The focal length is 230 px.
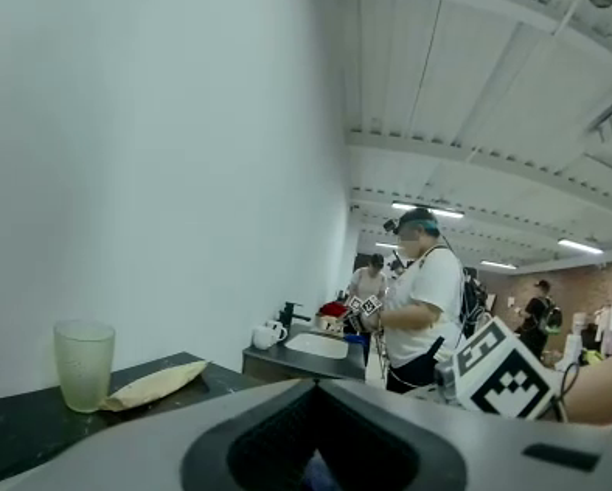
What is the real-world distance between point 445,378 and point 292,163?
1.040 m

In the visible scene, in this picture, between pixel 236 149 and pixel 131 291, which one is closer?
pixel 131 291

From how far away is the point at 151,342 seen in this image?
1.327 feet

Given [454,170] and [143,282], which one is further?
[454,170]

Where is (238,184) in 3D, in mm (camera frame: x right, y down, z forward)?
(-197, -180, 665)

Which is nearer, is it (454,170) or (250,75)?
(250,75)

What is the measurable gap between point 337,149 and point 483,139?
1.649m

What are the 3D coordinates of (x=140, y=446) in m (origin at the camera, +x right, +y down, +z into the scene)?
(-0.044, 0.052, 0.042)

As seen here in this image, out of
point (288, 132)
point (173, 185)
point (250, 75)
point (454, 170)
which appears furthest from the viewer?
point (454, 170)

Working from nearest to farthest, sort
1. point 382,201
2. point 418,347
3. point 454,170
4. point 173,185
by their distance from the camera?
point 173,185
point 418,347
point 454,170
point 382,201

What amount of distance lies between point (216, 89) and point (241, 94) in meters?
0.114

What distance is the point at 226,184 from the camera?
605mm

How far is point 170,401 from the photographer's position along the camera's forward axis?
0.270 m

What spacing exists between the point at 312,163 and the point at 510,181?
2.861 metres

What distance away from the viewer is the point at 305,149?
122.1 cm

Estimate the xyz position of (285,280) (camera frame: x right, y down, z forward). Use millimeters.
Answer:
(-109, 182, 1203)

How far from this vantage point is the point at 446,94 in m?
1.709

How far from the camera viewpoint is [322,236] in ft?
6.566

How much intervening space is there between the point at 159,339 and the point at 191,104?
499mm

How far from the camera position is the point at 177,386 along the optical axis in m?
0.302

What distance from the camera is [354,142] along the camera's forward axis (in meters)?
2.564

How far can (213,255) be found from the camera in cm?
59.8

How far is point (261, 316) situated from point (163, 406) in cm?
72.7
